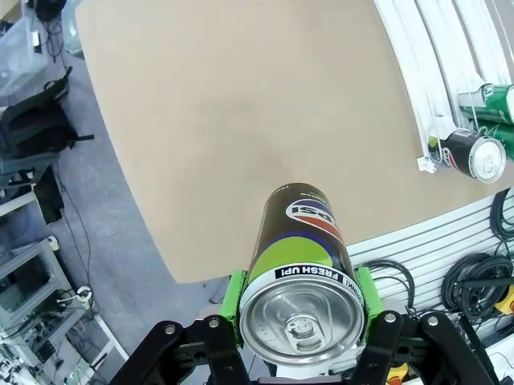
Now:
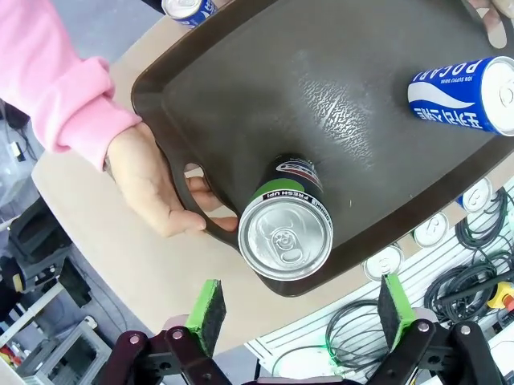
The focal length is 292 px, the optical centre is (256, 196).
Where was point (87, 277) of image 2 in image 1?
[65, 193]
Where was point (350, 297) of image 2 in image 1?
[378, 253]
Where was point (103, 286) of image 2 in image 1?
[78, 207]
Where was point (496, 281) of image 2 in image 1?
[509, 281]
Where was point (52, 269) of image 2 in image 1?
[30, 176]
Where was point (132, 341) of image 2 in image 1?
on the gripper
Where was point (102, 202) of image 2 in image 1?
[158, 43]
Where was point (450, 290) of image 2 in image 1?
[470, 276]
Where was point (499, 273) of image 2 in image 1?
[512, 276]
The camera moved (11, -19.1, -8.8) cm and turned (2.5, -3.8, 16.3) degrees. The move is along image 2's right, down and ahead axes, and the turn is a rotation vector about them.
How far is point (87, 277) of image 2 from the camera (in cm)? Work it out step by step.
Same point in image 1: (65, 193)
Lens distortion: too large to triangulate
Depth by eye ≈ 172.0 cm
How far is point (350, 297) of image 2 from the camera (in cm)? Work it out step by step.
Same point in image 1: (378, 253)
Lens distortion: too large to triangulate
Depth by eye ≈ 68.9 cm
